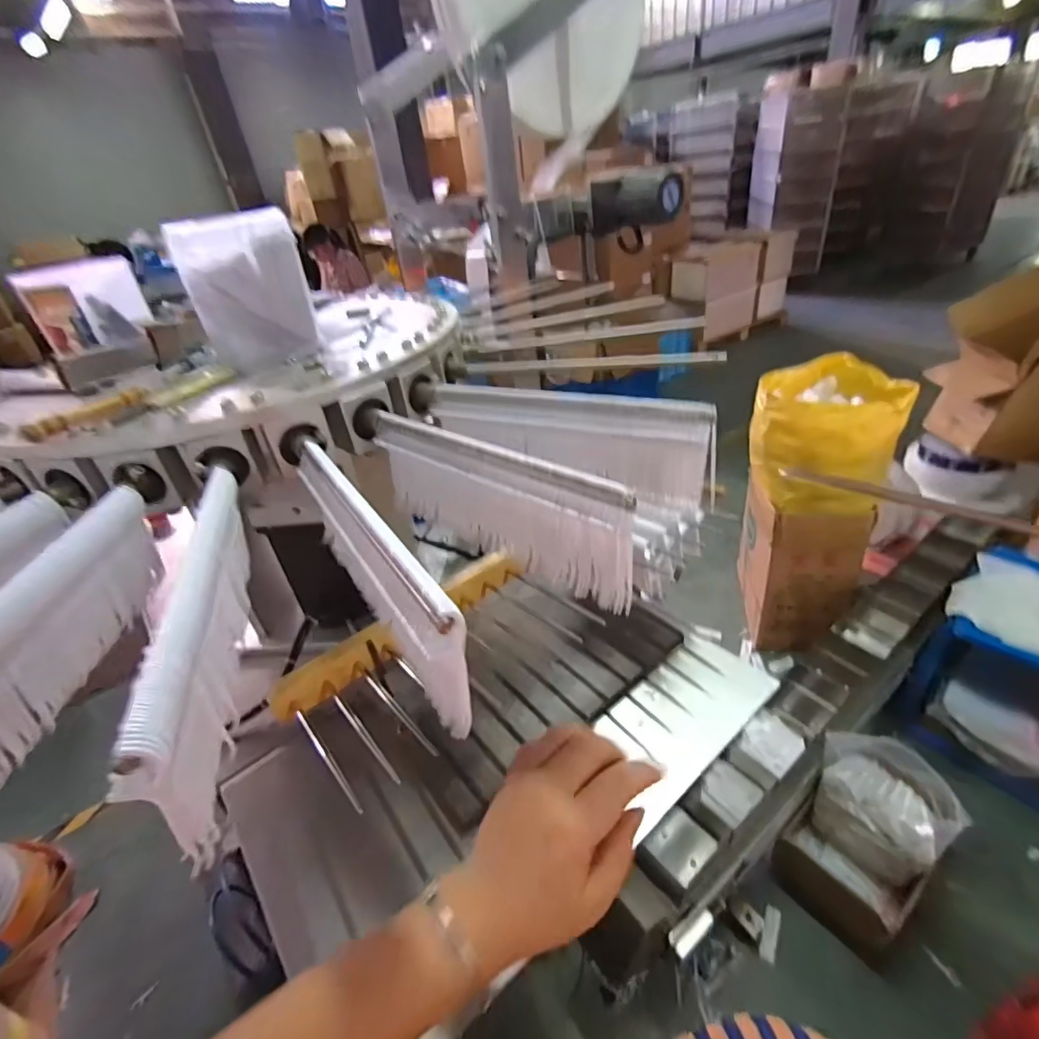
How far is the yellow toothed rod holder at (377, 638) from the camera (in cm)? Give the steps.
Edges: (269, 709), (517, 562)
Real size ≈ 26.3 cm
Size in the image = √((517 − 269)² + (709 − 562)²) = 288 px
Focal length ≈ 530 px
Distance = focal length × real size ÷ size in the image = 530 × 26.3 ÷ 288 = 48.4 cm
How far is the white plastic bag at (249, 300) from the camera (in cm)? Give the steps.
Edges: (220, 215), (271, 366)
Real size ≈ 12.5 cm
Size in the image = √((271 − 220)² + (366 − 215)²) = 159 px
Distance = focal length × real size ÷ size in the image = 530 × 12.5 ÷ 159 = 41.7 cm
